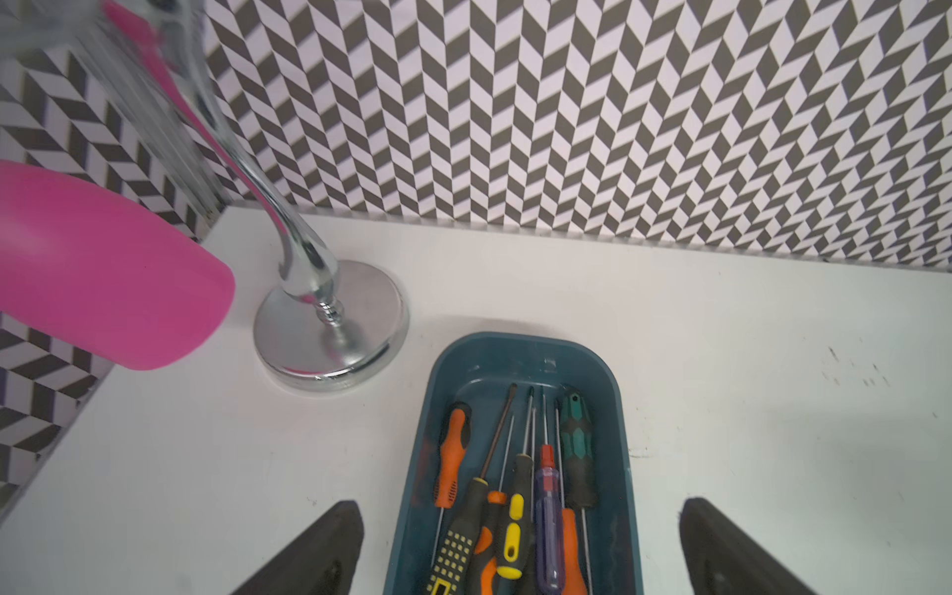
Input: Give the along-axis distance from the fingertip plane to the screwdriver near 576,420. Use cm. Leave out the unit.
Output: 17.5
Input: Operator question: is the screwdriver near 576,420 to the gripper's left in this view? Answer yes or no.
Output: no
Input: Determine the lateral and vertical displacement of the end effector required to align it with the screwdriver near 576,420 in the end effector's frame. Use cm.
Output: right by 7.2, down by 13.5
